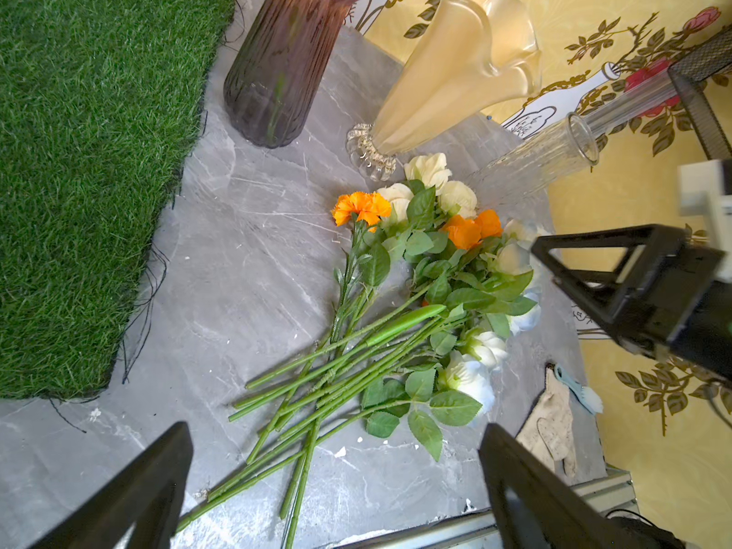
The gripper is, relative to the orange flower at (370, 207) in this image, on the left.
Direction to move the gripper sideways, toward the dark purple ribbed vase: left.
